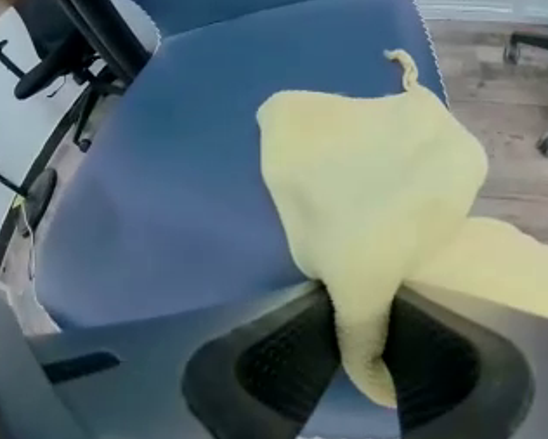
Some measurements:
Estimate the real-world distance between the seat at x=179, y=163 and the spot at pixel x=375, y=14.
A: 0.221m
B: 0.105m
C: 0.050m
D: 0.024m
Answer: A
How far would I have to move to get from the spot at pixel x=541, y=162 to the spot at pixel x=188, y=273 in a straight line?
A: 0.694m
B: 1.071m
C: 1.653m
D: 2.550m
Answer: A
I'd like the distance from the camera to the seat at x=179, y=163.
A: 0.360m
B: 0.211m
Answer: B
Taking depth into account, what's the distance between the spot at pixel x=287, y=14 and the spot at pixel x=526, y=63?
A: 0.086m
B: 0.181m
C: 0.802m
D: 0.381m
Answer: C
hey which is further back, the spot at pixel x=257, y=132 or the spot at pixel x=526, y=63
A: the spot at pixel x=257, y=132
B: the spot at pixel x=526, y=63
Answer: B
